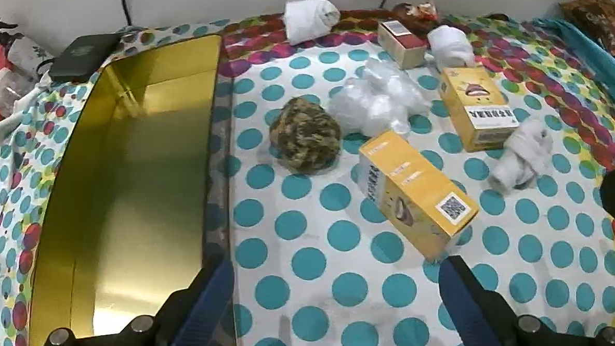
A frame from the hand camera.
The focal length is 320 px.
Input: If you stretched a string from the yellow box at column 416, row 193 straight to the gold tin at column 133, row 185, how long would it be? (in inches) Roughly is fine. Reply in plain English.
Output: I get 10 in.
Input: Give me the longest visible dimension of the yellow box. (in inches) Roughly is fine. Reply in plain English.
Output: About 3 in.
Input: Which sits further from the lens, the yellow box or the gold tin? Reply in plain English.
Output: The gold tin is further away.
